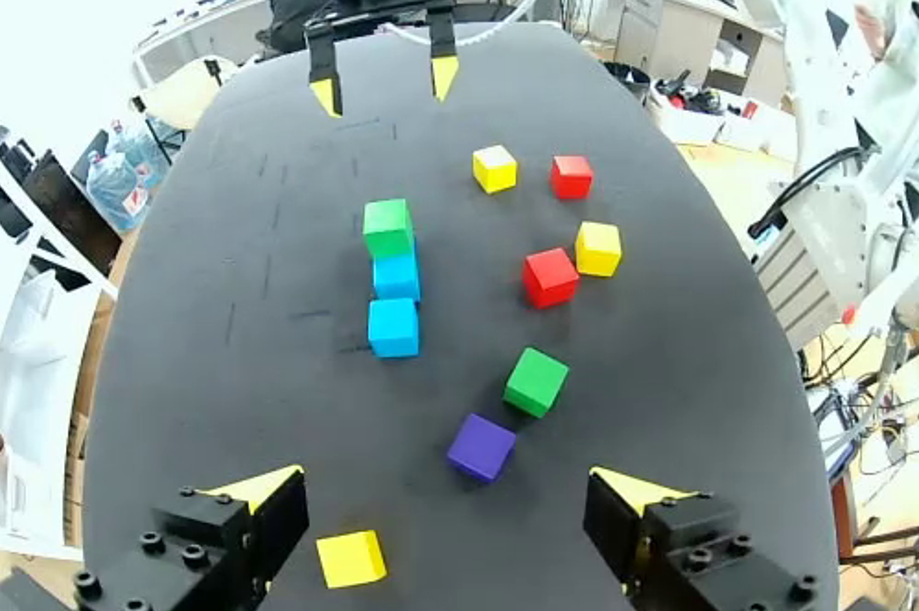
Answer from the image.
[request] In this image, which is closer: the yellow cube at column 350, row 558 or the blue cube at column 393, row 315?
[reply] Closer: the yellow cube
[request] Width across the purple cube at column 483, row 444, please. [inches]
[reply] I'd put it at 1.2 in.
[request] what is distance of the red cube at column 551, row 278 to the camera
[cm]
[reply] About 26.4 cm.
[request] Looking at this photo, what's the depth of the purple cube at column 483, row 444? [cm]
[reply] Estimated at 21.4 cm.
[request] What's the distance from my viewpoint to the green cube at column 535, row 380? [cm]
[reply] It's 23.1 cm away.
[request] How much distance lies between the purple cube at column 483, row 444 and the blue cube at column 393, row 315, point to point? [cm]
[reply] It's about 10.3 cm.
